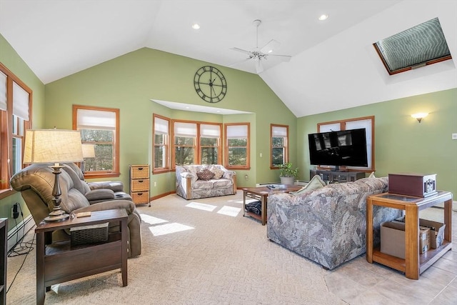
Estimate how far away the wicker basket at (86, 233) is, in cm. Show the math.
Opposite edges: (70, 237), (108, 232)
True size ≈ 35.7 cm
Apparent size = √((108 - 70)² + (237 - 232)²) = 38 px
Focal length ≈ 210 px
Distance = focal length · true size / apparent size = 210 · 35.7 / 38 = 197.3 cm
